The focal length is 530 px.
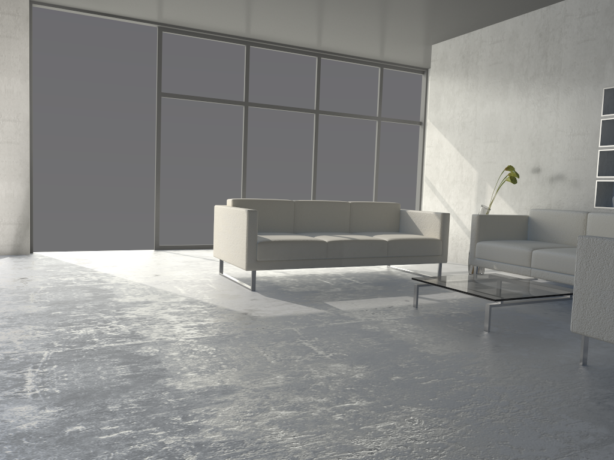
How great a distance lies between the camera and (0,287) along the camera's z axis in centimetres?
368

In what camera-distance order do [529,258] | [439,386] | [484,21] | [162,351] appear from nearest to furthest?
[439,386], [162,351], [529,258], [484,21]

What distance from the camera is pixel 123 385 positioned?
6.50ft

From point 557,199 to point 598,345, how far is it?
2.31m

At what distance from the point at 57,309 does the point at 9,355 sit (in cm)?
86

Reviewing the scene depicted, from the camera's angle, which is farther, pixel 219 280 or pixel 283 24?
pixel 283 24

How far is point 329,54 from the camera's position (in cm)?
675

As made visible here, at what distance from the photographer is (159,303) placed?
132 inches

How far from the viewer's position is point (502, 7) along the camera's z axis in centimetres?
493

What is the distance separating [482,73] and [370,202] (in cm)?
195

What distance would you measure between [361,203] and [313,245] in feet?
3.45

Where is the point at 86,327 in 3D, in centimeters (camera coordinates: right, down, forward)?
(-114, 50, 275)

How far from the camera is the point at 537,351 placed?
2.62 m

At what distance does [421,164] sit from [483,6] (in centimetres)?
287

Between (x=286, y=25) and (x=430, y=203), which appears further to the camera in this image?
(x=430, y=203)

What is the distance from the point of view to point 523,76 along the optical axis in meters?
5.09

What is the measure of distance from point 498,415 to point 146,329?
175cm

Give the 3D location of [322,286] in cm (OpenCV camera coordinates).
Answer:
(12, 44, 415)

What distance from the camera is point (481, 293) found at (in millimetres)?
3065

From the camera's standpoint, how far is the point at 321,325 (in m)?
2.96

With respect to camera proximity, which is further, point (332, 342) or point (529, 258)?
point (529, 258)

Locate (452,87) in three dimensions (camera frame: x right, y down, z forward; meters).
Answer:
(1.63, -1.60, 5.96)

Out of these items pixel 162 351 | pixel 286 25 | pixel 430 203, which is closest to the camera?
pixel 162 351
